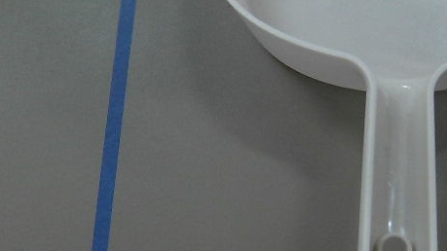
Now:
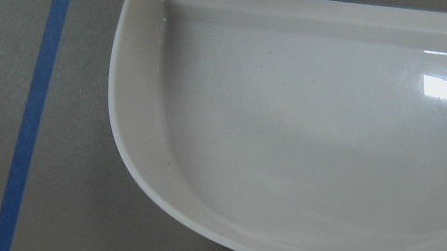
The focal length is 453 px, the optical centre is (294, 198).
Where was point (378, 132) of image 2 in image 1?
out of view
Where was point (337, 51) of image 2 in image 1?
out of view
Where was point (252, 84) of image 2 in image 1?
out of view
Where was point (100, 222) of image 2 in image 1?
[196, 75]
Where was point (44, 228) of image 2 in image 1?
[150, 83]
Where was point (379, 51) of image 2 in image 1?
out of view
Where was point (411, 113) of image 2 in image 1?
out of view
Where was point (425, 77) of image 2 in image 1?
out of view
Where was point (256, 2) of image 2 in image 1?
out of view
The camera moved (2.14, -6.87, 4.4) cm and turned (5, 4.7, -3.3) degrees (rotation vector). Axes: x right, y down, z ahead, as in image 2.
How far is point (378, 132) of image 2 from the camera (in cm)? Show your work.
In image 1: out of view, so can't triangulate
Estimated depth ≈ 25.4 cm
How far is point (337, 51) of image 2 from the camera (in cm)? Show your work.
In image 1: out of view, so can't triangulate
Estimated depth ≈ 26.4 cm
